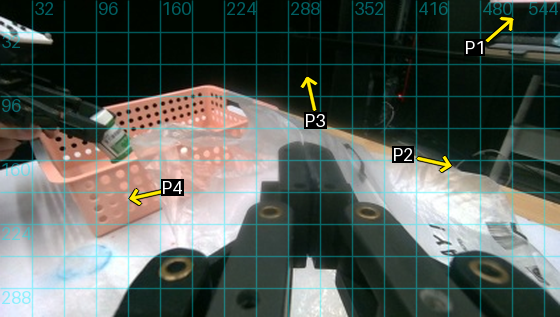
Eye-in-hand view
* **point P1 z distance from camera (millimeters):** 1462
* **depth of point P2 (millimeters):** 1700
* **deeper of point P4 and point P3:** point P3
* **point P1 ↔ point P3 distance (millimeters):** 1081
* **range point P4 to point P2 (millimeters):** 1812
